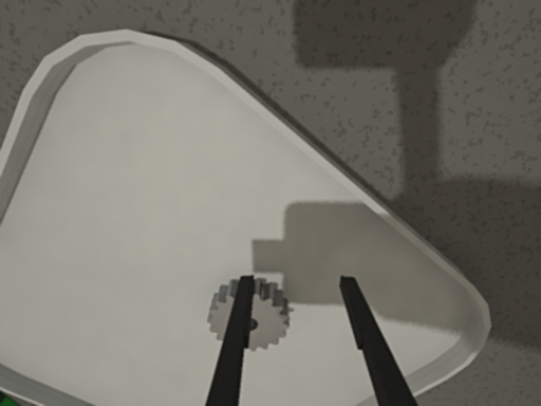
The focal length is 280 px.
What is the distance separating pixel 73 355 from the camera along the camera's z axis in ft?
0.62

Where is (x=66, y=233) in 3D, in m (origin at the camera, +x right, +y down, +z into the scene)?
(-0.106, 0.016, 0.144)

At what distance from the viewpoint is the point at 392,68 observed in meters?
0.11

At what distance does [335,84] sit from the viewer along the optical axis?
0.366 feet

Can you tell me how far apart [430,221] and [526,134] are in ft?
0.17

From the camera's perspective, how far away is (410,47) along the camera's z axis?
0.345 feet

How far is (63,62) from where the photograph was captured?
10.1 centimetres

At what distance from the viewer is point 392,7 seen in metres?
0.10

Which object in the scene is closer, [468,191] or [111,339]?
[468,191]

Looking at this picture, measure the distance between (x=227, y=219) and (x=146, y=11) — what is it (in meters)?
0.09

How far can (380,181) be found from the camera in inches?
5.09

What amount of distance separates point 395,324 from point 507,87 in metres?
0.13

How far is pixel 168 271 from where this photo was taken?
0.502 feet

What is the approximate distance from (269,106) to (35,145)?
10.5 cm

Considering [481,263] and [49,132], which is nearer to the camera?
[49,132]

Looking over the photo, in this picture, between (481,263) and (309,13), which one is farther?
(481,263)

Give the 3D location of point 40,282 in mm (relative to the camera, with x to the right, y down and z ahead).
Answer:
(-132, 46, 160)

